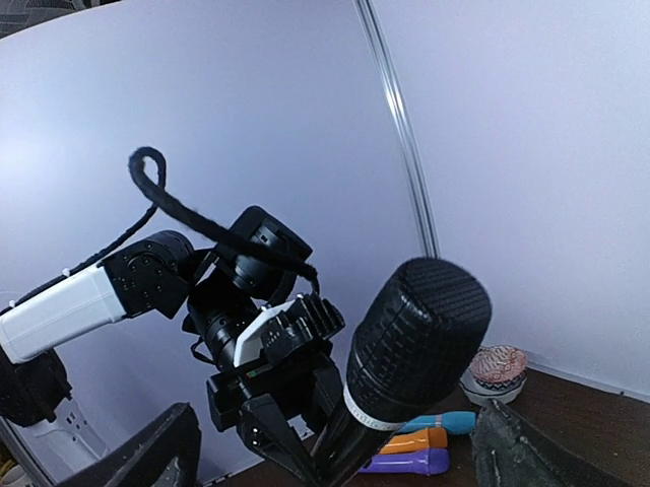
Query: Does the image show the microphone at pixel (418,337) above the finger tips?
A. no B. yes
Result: B. yes
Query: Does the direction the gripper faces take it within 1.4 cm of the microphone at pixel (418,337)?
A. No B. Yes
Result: A. No
